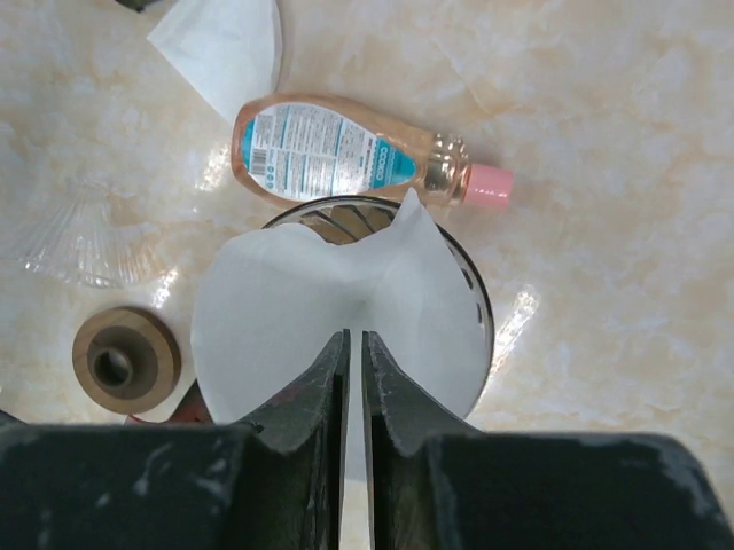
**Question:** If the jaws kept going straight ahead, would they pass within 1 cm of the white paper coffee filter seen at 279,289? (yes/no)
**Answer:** no

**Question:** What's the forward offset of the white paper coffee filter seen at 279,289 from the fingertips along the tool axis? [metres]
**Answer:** 0.016 m

